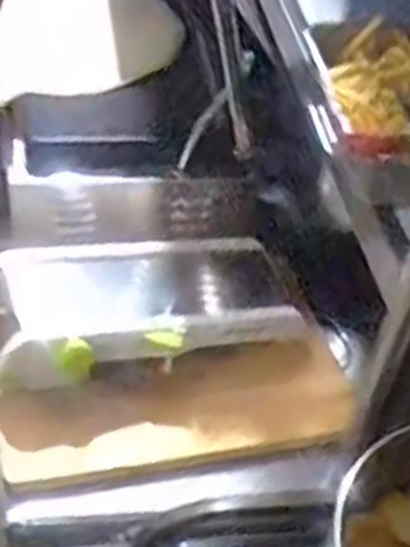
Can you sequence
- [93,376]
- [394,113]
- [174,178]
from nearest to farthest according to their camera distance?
[394,113] < [93,376] < [174,178]

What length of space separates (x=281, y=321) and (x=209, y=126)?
253 mm

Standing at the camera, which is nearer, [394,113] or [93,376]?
[394,113]

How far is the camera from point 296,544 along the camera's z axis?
721 mm

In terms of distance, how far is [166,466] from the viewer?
0.86 meters

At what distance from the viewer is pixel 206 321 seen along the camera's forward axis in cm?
93.6

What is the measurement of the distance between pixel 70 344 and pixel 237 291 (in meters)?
0.25

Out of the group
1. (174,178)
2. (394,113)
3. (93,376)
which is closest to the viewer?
(394,113)

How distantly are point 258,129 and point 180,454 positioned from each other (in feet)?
1.35

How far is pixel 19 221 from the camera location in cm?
113.7

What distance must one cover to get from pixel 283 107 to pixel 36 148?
30.3cm

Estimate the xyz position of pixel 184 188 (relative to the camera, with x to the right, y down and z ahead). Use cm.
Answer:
(-2.6, -10.4, 106.3)

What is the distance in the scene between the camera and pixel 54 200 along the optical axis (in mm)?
1086

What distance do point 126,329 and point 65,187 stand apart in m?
0.25

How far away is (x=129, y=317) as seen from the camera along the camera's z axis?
92.7 cm

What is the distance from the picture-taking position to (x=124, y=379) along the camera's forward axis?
0.94m

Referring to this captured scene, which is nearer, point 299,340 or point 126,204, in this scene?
point 299,340

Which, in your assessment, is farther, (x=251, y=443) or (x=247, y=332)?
(x=247, y=332)

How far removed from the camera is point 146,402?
36.79 inches

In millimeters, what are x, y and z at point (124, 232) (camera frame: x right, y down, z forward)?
(-108, -53, 1119)

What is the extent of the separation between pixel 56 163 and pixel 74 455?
1.258 feet

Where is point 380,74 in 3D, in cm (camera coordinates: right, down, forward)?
(17.0, -19.0, 85.3)

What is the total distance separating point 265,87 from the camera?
1.00m
